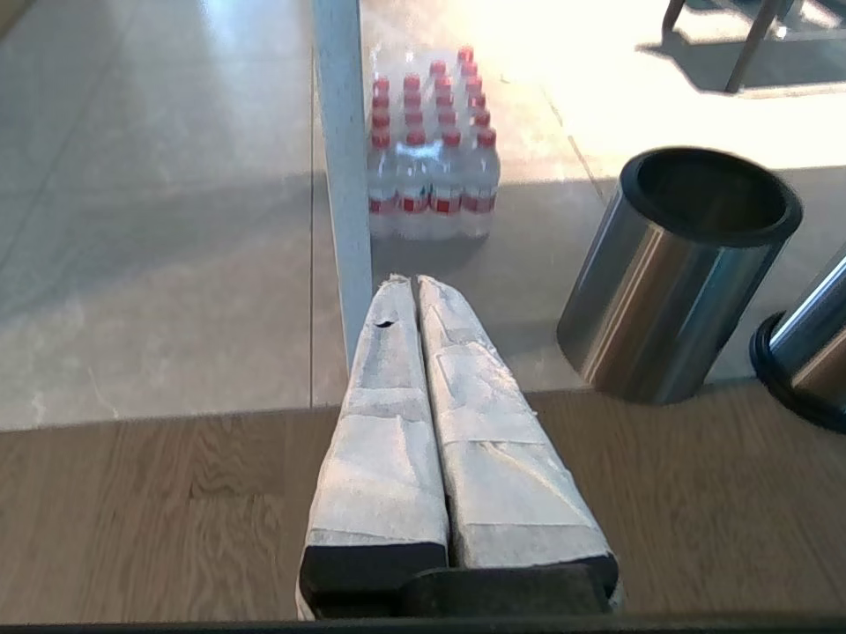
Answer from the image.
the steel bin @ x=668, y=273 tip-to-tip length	37.7 cm
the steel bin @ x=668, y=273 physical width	21.4 cm
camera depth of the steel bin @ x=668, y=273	70.8 cm
